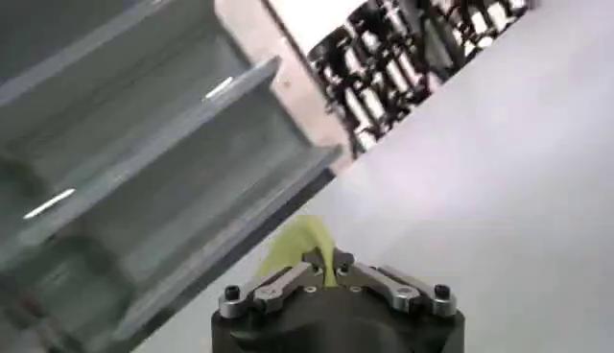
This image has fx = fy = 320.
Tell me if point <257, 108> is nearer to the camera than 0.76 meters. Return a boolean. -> False
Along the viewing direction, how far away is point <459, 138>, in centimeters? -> About 44.6 centimeters.
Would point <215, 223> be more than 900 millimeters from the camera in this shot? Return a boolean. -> True
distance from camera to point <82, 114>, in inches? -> About 47.1 inches.
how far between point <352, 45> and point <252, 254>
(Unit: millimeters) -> About 862 millimeters.
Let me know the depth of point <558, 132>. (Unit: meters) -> About 0.318 meters.
